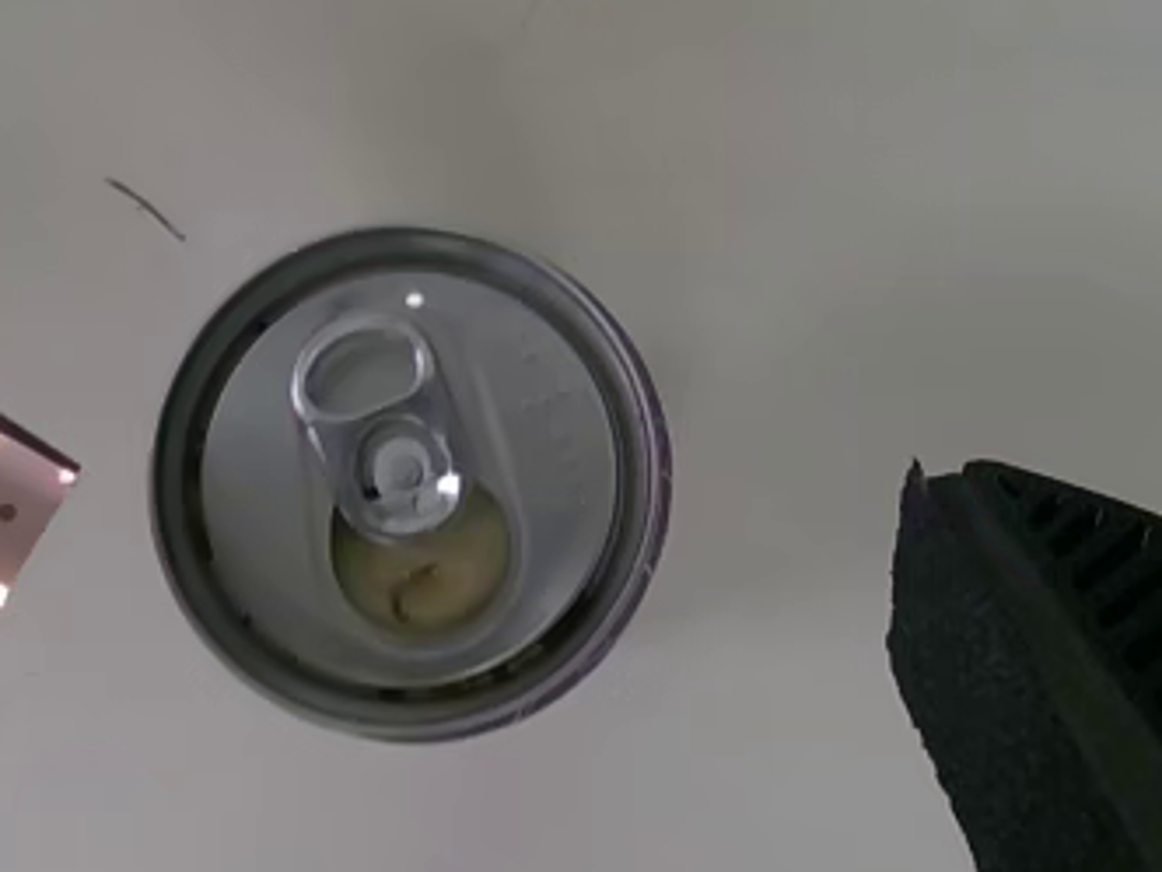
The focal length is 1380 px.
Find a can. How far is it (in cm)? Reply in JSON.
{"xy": [407, 471], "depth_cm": 27.4}
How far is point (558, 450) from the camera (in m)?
0.288
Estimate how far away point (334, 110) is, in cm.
30.5
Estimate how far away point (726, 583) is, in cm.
28.9
